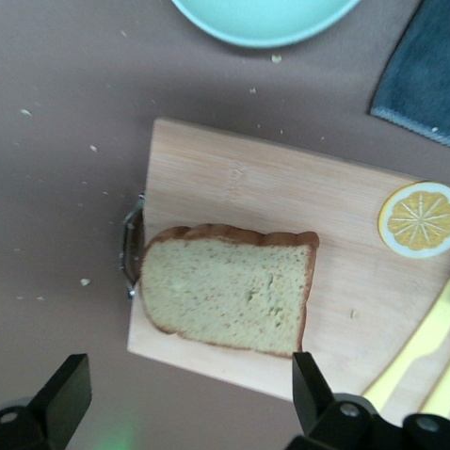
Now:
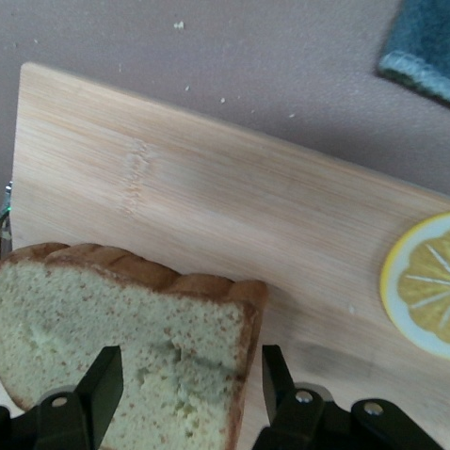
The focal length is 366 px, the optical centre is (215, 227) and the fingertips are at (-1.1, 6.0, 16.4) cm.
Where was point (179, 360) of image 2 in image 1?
[272, 282]
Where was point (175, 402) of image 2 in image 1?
[268, 307]
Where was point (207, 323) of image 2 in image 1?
[288, 258]
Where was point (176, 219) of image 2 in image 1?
[260, 203]
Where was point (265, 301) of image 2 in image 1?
[318, 242]
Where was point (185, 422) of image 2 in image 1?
[276, 317]
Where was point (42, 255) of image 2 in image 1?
[180, 234]
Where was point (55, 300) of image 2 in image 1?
[190, 260]
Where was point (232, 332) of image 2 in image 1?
[303, 261]
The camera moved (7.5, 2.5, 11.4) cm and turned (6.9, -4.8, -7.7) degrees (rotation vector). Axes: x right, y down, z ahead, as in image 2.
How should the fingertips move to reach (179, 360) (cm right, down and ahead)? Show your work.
In image 1: (272, 282)
Lens distortion: small
With the camera's turn undone = (272, 282) rotated by (-6.9, 4.8, 7.7) degrees = (295, 339)
Shift in x = 295 - 179 = 116 px
Pixels from centre = 295 - 215 = 80 px
Depth = (focal length * move right - pixels from centre * move ahead) / shift = (366 * 7.5 - 80 * 11.4) / 116 = (2745 - 912) / 116 = 1833 / 116 = 15.8 cm
Right of the camera = (x - centre x) * depth / focal length = (179 - 215) * 15.8 / 366 = -1.6 cm
Down from the camera = (y - centre y) * depth / focal length = (360 - 227) * 15.8 / 366 = 5.7 cm
Offset = (right, down, depth) - fingertips = (-1.6, 5.7, 15.8) - (-1.1, 6.0, 16.4) = (-0.5, -0.3, -0.6) cm
Between the fingers? yes
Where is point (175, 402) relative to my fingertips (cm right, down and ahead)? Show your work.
In image 1: (268, 307)
Lens distortion: small
With the camera's turn undone = (268, 307) rotated by (-6.9, 4.8, 7.7) degrees = (287, 365)
Shift in x = 287 - 175 = 112 px
Pixels from centre = 287 - 215 = 72 px
Depth = (focal length * move right - pixels from centre * move ahead) / shift = (366 * 7.5 - 72 * 11.4) / 112 = (2745 - 820.8) / 112 = 1924.2 / 112 = 17.2 cm
Right of the camera = (x - centre x) * depth / focal length = (175 - 215) * 17.2 / 366 = -1.9 cm
Down from the camera = (y - centre y) * depth / focal length = (402 - 227) * 17.2 / 366 = 8.2 cm
Offset = (right, down, depth) - fingertips = (-1.9, 8.2, 17.2) - (-1.1, 6.0, 16.4) = (-0.8, 2.2, 0.8) cm
Between the fingers? no
